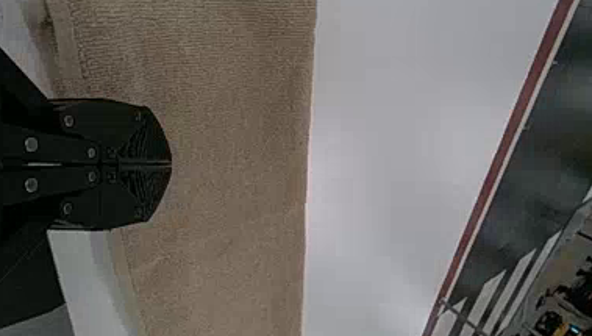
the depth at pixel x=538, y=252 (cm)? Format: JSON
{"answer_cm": 504.7}
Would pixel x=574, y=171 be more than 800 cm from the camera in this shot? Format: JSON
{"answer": false}
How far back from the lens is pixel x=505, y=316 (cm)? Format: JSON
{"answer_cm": 556.6}
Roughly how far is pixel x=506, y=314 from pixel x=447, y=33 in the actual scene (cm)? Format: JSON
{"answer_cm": 661.5}
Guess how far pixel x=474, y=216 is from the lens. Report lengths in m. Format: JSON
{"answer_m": 2.987}
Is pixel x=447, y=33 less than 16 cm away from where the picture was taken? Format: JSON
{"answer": false}
